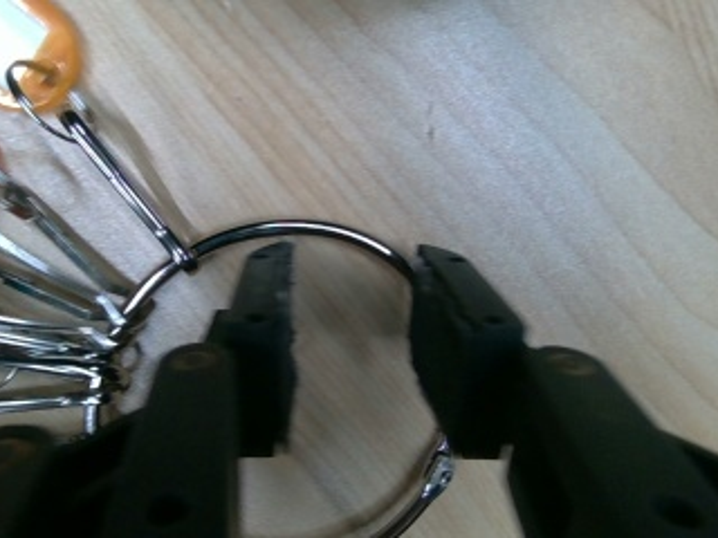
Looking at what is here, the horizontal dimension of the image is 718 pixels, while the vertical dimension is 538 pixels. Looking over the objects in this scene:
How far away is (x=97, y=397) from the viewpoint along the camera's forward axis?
0.337 feet

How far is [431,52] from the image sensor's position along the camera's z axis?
0.336 feet

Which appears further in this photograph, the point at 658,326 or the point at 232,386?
the point at 658,326

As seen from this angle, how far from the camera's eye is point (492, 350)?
0.243 ft

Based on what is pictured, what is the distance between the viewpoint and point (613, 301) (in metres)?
0.124

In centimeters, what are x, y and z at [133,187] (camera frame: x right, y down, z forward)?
(-4.7, -1.7, 9.7)

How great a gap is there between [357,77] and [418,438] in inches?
3.40

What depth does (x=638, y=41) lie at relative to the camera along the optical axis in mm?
110

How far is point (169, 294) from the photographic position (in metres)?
0.104

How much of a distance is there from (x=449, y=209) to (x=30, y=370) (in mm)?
99

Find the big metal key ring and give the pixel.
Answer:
(310, 227)

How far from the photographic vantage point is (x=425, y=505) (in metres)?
0.128

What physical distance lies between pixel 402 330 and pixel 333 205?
34mm

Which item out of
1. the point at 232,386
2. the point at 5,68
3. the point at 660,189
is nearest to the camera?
the point at 232,386

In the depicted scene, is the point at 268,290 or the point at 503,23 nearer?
the point at 268,290

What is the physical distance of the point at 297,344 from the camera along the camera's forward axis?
0.112 metres

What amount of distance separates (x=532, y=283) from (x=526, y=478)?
0.191 ft

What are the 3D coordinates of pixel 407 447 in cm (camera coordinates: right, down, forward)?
(1.2, 4.5, 12.4)
